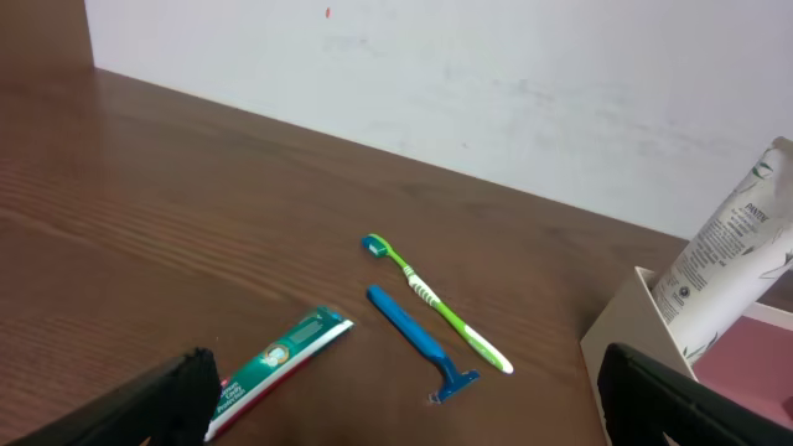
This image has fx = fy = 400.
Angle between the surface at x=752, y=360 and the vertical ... 2 deg
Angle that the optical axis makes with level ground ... 32 deg
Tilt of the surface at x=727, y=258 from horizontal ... 80 deg
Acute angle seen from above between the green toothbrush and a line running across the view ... 58 deg
